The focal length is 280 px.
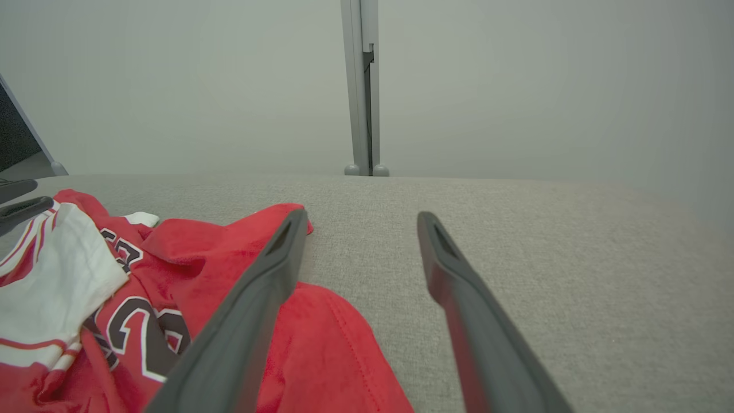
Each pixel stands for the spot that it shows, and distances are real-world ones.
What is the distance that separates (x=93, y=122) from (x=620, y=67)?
122.4 centimetres

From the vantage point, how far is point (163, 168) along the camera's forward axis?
30.68 inches

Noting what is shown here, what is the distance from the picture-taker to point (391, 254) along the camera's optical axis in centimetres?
23.8

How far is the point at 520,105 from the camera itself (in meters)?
0.547

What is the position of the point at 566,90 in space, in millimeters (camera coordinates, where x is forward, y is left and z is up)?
(519, -385, 213)

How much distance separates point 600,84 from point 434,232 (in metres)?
0.629

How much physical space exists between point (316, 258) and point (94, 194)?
36.6 cm

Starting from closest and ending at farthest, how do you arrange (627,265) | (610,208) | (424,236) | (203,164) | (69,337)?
(424,236)
(69,337)
(627,265)
(610,208)
(203,164)

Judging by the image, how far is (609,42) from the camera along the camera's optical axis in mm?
464

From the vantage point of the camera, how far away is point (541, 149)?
58.9 cm

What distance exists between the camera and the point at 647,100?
0.500 m

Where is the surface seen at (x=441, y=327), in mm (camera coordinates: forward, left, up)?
(181, -50, -81)

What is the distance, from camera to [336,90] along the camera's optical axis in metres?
0.589

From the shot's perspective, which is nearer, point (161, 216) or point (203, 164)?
point (161, 216)

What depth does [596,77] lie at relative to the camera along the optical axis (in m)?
0.497

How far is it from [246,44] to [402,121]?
1.169 feet

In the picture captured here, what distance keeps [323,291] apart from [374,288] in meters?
0.042

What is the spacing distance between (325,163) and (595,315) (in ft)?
1.938

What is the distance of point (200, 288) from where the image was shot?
0.503 ft

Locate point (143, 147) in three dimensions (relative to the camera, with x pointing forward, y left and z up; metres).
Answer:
(0.749, 0.605, 0.151)

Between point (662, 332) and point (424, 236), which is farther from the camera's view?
point (662, 332)

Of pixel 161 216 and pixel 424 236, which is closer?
pixel 424 236

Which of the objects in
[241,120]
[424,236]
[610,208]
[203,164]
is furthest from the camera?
[203,164]
